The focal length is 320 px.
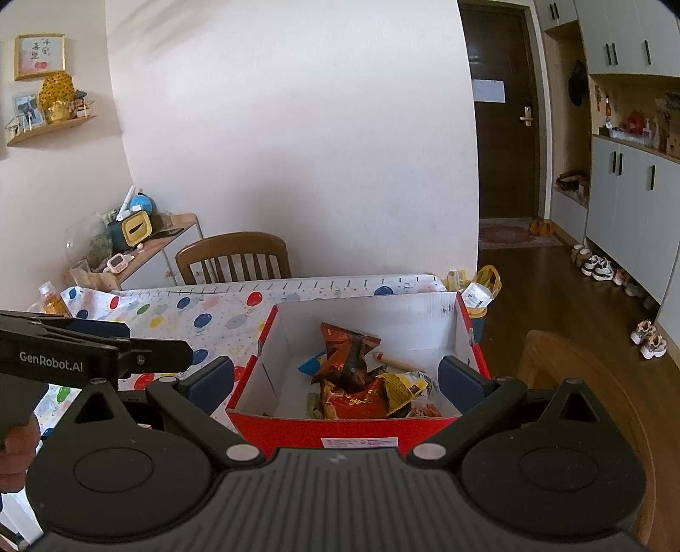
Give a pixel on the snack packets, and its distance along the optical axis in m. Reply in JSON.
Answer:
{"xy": [361, 382], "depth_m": 0.381}

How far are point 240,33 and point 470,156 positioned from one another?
105.2 cm

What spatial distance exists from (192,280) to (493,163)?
8.304 ft

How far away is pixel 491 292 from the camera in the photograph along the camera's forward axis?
1.201 metres

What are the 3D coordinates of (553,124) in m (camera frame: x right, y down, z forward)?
(1.833, -1.346, 1.974)

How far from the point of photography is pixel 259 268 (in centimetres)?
108.0

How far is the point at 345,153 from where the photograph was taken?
116.3cm

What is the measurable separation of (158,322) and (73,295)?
1.459 feet

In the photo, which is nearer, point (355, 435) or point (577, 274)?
point (355, 435)

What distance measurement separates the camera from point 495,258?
2.149m

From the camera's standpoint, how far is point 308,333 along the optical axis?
0.484m

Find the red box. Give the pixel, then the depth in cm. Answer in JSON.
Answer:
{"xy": [361, 429], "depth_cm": 27.5}

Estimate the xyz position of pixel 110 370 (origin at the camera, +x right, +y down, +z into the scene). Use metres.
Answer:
(-0.097, 0.037, 0.107)

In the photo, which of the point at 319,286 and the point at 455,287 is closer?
the point at 319,286

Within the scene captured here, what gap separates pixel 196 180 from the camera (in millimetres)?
1281

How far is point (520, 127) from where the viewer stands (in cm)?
220.3

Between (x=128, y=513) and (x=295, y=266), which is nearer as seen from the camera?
(x=128, y=513)

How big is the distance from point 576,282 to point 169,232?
95.38 inches

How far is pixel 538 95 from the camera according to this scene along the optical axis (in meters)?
1.973
